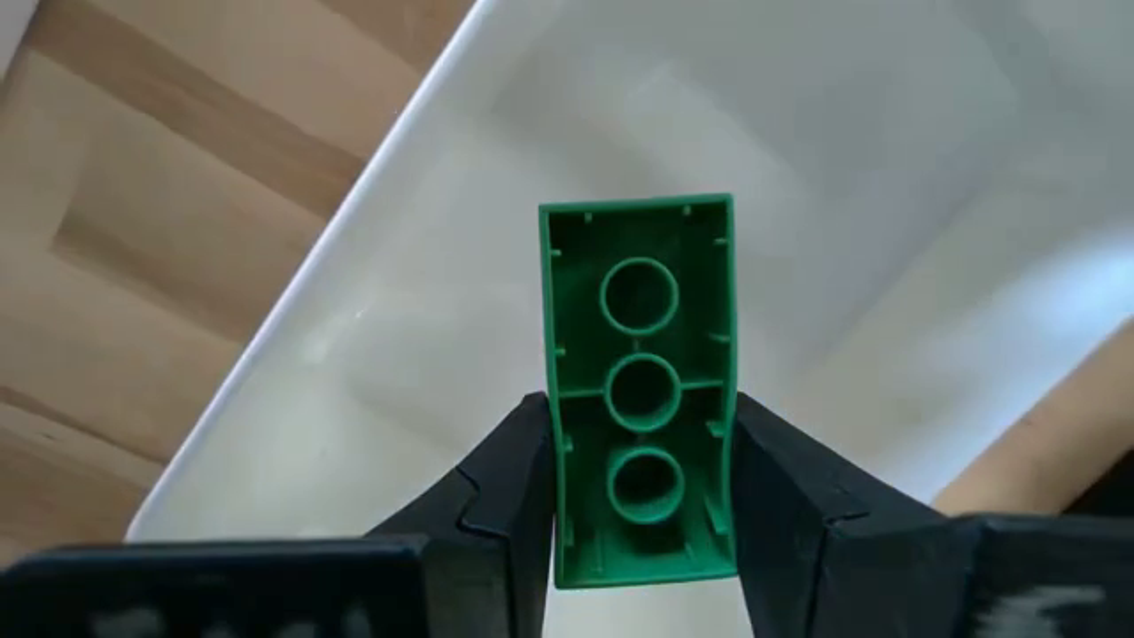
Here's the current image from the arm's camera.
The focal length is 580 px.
The distance from the camera to the green block comes out to 97 millimetres.
Physically, the green block is about 61 millimetres in length.
The real width of the green block is roughly 30 millimetres.
